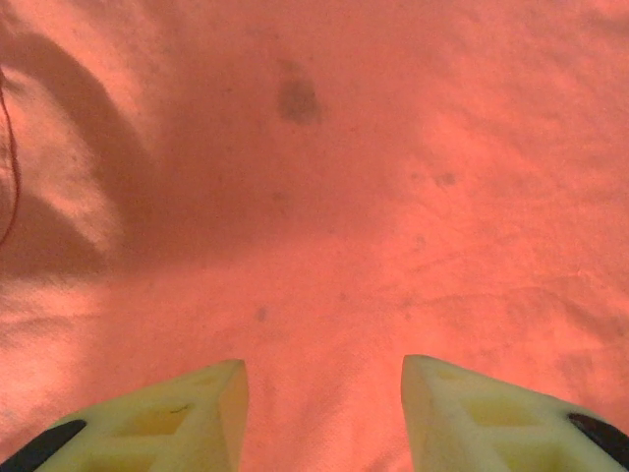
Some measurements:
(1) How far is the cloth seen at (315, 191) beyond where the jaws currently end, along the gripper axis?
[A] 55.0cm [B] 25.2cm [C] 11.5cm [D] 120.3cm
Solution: [C]
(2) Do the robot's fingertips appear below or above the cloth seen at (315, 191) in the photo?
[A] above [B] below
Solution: [B]
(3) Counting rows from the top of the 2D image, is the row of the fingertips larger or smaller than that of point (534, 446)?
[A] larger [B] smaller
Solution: [B]
